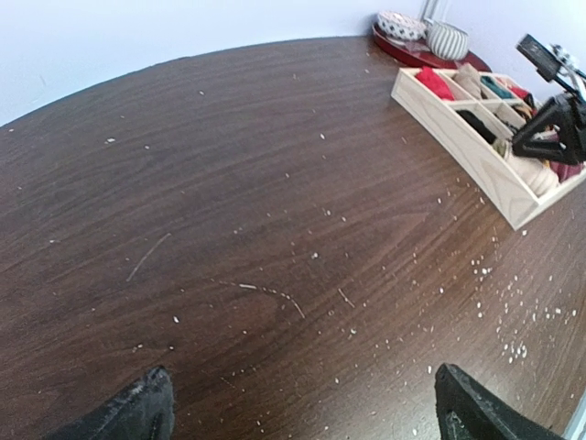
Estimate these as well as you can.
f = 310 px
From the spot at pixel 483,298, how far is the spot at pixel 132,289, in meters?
Approx. 0.305 meters
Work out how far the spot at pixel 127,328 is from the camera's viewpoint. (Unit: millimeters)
Approx. 196 millimeters
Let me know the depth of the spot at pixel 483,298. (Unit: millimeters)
Approx. 248 millimeters
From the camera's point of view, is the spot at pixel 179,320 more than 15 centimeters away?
Yes
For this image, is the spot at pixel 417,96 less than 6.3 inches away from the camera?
No
